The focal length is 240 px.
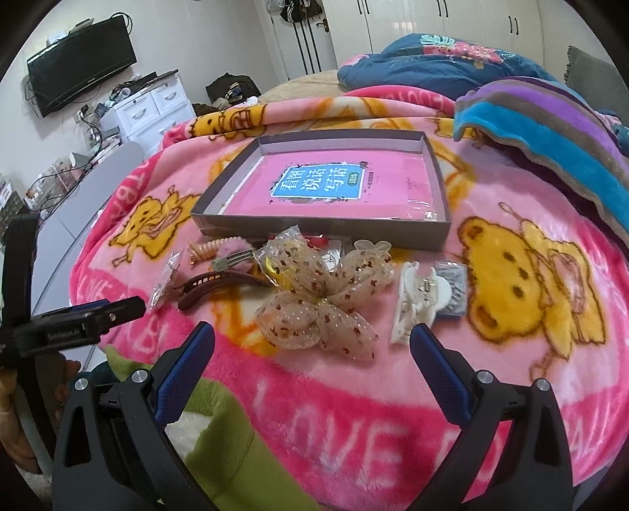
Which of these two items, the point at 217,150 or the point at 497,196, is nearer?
the point at 497,196

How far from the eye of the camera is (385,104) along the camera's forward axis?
1.414ft

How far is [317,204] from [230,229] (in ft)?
0.370

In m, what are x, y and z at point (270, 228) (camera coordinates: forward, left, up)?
(0.257, 0.045, 0.033)

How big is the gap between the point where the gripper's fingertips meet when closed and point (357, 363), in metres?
0.066

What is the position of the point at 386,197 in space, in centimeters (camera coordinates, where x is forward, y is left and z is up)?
(28.5, -9.2, 7.7)

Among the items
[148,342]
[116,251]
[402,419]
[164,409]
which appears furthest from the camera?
[116,251]

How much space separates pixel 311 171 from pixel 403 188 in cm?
14.2

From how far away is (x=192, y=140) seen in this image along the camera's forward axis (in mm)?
484

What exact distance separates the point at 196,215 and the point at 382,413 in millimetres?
289

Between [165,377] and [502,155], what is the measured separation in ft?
1.653

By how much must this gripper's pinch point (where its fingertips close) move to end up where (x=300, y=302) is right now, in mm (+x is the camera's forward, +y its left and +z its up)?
(48, 10, 4)

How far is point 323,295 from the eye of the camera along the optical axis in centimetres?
18.8

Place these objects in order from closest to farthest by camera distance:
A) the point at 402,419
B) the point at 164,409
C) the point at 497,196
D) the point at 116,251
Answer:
the point at 164,409 < the point at 402,419 < the point at 497,196 < the point at 116,251

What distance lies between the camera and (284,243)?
0.189 metres

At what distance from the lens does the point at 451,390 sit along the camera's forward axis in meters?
0.066

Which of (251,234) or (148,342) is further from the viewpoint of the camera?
(251,234)

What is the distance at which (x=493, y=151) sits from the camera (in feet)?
1.017

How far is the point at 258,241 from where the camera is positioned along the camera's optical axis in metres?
0.277

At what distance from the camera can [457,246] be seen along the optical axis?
0.225m

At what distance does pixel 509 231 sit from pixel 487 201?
5.8cm

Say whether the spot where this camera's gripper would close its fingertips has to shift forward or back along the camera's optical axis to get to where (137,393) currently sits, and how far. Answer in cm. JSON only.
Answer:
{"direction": "back", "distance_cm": 7.6}

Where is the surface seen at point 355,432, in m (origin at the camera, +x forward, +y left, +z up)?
(0.134, -0.030, -0.121)

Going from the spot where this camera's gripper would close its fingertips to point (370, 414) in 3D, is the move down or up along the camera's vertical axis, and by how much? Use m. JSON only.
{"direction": "down", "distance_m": 0.072}

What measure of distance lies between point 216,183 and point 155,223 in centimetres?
15.0

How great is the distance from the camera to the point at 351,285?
17.9cm

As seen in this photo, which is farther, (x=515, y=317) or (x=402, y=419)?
(x=515, y=317)
